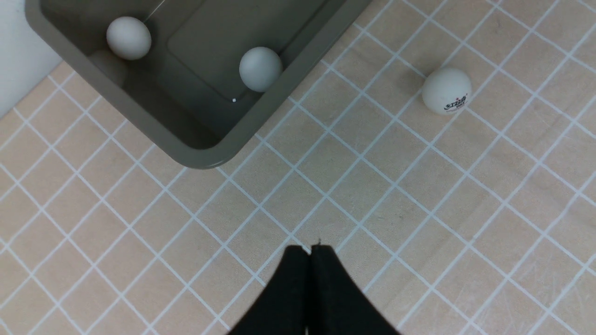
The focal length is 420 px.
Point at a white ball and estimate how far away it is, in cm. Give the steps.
Pixel: (448, 84)
Edge pixels: (430, 74), (462, 106)
Size in the image = sqrt((462 - 430)^2 + (106 - 74)^2) = 45 px
Real size ≈ 3.8 cm
Distance from the camera = focal length * real size / size in the image = 420 * 3.8 / 45 = 35.5 cm
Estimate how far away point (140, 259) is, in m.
0.388
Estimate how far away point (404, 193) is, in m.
0.371
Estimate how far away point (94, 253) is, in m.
0.395
